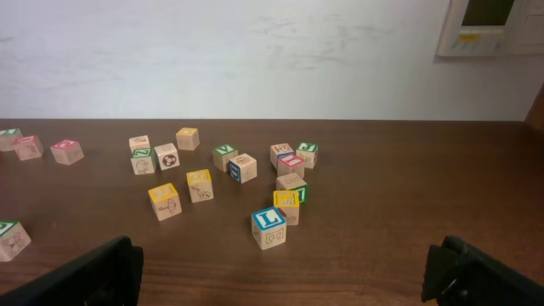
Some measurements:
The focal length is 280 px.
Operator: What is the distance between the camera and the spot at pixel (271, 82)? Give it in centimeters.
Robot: About 59.3 cm from the camera.
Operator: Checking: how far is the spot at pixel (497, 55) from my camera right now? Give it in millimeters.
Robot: Close to 565 mm.
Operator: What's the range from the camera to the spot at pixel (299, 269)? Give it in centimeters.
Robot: I'd estimate 28.4 cm.
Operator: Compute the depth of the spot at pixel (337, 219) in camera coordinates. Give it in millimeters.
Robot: 347 mm.
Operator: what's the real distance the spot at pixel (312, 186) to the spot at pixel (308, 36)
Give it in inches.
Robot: They're about 12.4 in apart.
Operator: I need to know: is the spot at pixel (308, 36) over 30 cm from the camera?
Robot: Yes
